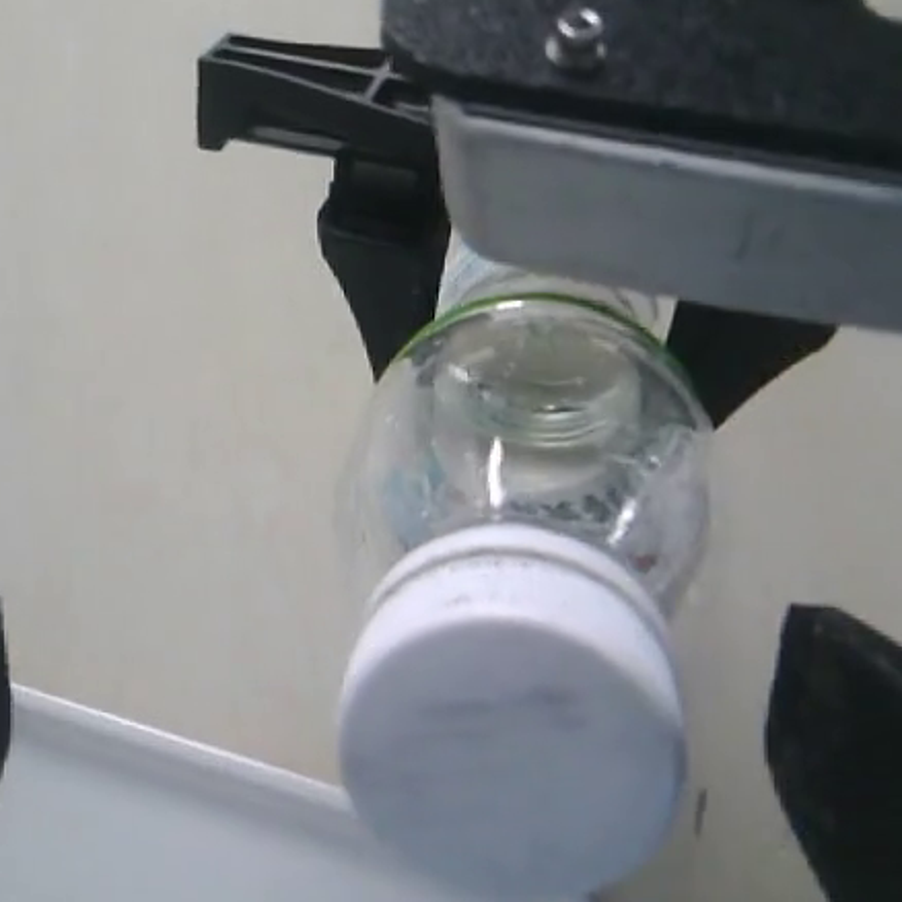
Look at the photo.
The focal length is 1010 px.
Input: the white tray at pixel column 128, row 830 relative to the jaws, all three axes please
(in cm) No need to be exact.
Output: left 9 cm; down 19 cm; forward 18 cm
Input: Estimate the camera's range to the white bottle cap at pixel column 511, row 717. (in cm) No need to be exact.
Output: 10 cm
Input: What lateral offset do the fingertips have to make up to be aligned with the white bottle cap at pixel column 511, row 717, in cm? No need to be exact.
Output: right 1 cm
